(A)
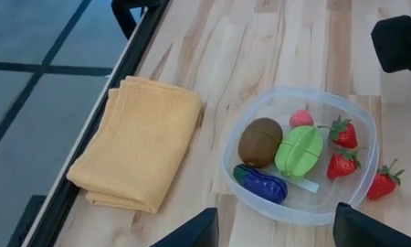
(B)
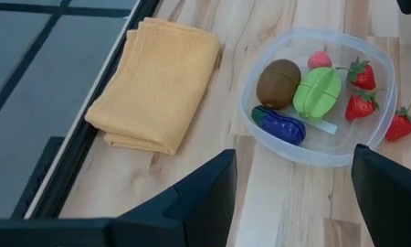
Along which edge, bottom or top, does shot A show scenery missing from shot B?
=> top
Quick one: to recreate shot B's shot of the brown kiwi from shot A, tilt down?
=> yes
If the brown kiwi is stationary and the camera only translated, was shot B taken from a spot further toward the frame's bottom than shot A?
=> yes
